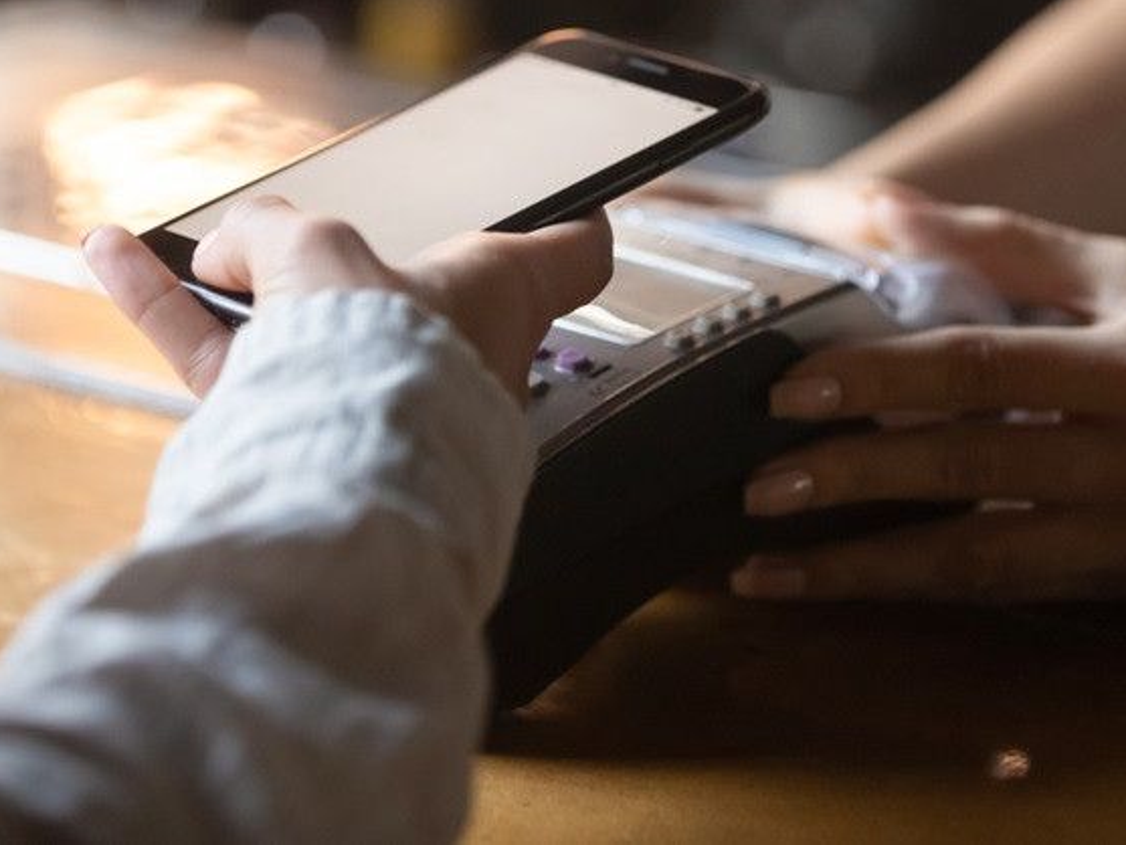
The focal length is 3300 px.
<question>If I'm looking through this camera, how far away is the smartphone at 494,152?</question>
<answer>around 68.4 cm</answer>
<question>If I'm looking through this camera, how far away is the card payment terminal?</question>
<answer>around 66.4 cm</answer>
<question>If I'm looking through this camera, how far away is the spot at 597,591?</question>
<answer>around 65.6 cm</answer>
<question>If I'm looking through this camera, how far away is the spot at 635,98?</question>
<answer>around 69.9 cm</answer>
